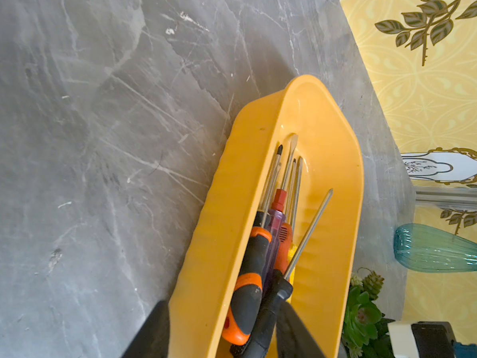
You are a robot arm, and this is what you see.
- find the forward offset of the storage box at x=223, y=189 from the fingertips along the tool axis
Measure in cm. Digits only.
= 11.2
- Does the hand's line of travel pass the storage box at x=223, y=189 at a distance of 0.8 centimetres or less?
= No
